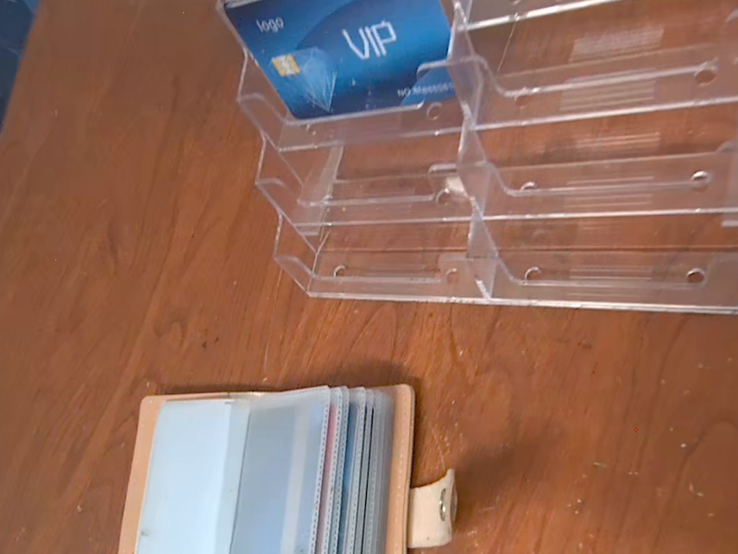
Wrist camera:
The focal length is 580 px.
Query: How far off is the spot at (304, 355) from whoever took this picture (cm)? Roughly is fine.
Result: I'd say 29 centimetres.
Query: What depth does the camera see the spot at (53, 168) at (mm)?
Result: Approximately 480 millimetres.
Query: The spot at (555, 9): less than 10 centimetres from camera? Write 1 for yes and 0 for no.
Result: 0
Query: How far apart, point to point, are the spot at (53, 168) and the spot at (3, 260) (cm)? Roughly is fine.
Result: Somewhere around 8 centimetres.
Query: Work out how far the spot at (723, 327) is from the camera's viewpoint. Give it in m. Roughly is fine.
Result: About 0.20 metres.
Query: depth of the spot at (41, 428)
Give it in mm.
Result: Roughly 376 millimetres from the viewpoint.
